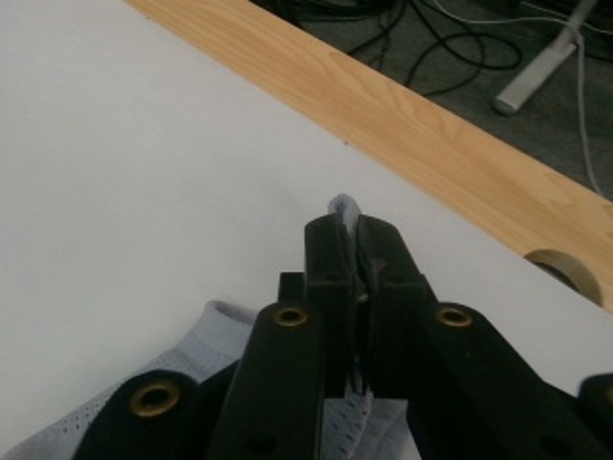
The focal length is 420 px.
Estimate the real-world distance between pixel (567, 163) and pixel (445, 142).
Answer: 1.092m.
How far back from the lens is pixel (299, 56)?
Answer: 0.346m.
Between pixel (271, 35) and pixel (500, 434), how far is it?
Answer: 0.370m.
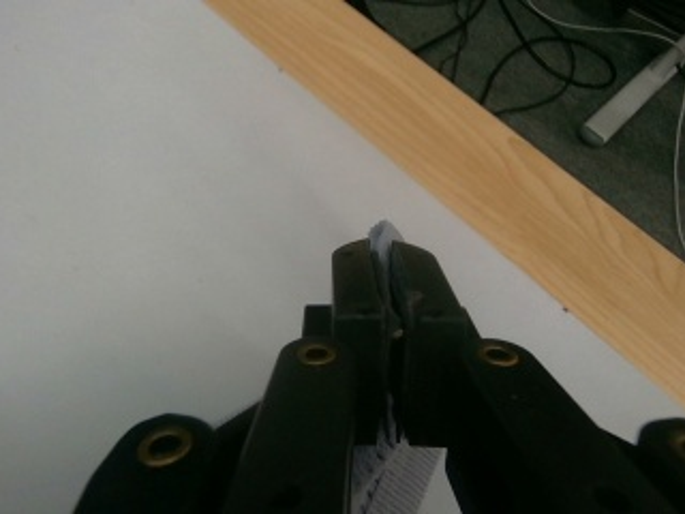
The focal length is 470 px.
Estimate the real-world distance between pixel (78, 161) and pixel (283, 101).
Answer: 0.109m.
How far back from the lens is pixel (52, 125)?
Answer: 0.226m.
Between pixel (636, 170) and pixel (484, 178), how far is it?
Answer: 1.175m.
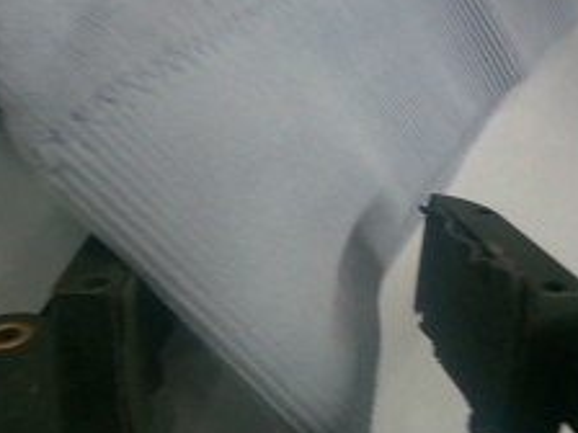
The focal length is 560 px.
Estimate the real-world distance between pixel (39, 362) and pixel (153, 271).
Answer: 0.020m.
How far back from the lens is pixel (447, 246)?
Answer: 0.091m.
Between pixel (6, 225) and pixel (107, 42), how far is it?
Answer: 0.042m.
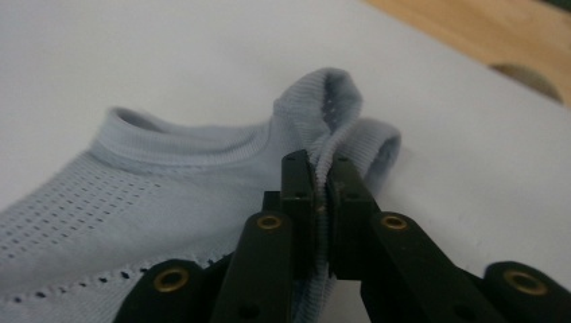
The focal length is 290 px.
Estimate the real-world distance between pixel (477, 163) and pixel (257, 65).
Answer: 0.116m.
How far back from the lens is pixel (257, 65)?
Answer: 0.154m.
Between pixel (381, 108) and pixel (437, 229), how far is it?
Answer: 0.061m.
